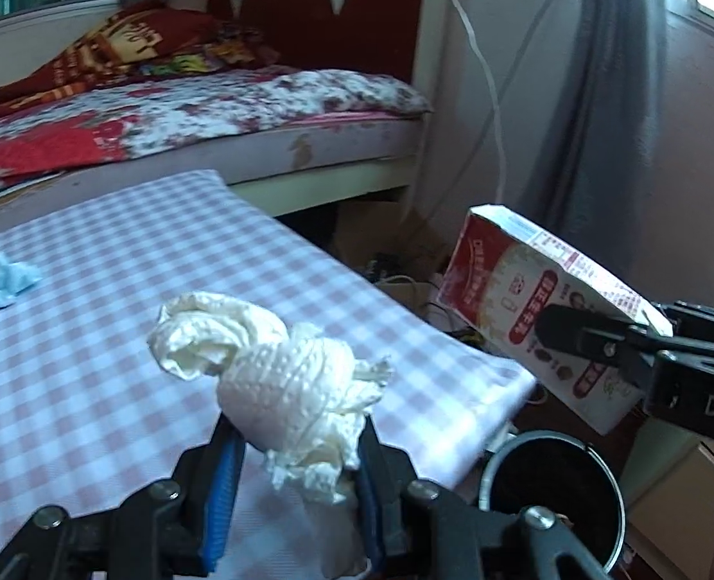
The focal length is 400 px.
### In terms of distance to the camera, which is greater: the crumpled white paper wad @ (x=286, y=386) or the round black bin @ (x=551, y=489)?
the round black bin

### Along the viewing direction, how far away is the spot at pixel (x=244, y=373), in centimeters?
approx. 9.4 cm

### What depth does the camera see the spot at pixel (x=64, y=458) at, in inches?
approx. 6.7 in

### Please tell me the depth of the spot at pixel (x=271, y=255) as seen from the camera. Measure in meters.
approx. 0.370 m

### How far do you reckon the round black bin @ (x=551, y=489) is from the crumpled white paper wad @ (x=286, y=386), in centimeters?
approx. 60.6 cm

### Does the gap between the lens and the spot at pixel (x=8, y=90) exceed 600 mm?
yep

